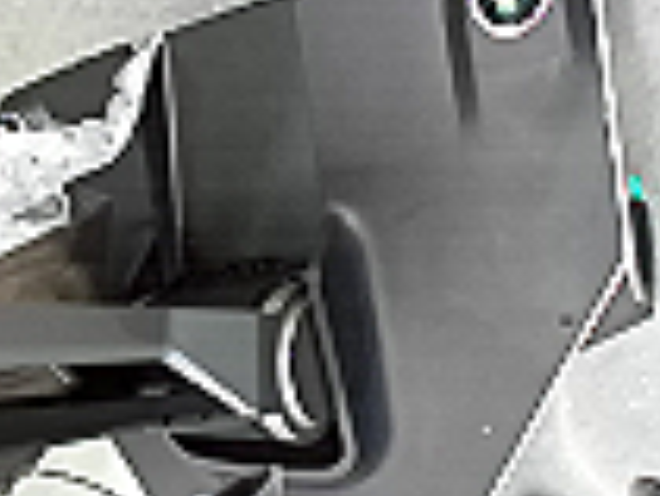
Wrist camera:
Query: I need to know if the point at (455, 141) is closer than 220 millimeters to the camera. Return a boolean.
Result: false
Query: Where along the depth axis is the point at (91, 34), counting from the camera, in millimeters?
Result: around 902 millimeters
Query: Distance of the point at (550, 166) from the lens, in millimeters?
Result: around 385 millimeters
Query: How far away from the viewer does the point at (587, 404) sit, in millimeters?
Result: around 708 millimeters
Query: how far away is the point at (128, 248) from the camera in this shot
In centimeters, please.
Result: around 58.7 centimeters
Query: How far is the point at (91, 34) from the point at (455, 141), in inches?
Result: around 28.3 inches
